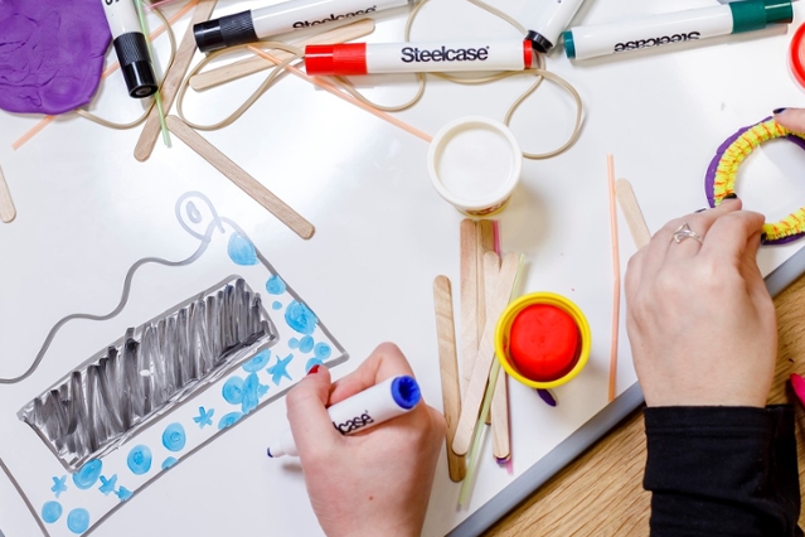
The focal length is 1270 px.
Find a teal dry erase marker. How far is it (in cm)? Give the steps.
Location: (677, 28)
Edge pixels: (563, 46), (790, 8)
Size in the image = sqrt((790 - 563)^2 + (46 - 8)^2) = 230 px
True size: about 12.4 cm
Distance = focal length * true size / size in the image = 1270 * 12.4 / 230 = 68.5 cm
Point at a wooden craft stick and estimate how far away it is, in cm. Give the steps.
Location: (447, 371)
Edge pixels: (440, 275), (455, 482)
Size in the image = sqrt((455 - 440)^2 + (482 - 275)^2) = 208 px
True size: about 11.1 cm
Distance = focal length * true size / size in the image = 1270 * 11.1 / 208 = 67.8 cm
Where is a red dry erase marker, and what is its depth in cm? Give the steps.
Location: (417, 57)
Edge pixels: (304, 59), (533, 54)
Size in the image = sqrt((533 - 304)^2 + (59 - 54)^2) = 229 px
True size: about 12.6 cm
Distance = focal length * true size / size in the image = 1270 * 12.6 / 229 = 69.9 cm
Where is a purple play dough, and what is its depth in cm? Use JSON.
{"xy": [42, 37], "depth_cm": 72.3}
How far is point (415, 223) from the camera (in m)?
0.690
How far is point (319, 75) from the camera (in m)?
0.709
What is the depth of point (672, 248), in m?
0.641
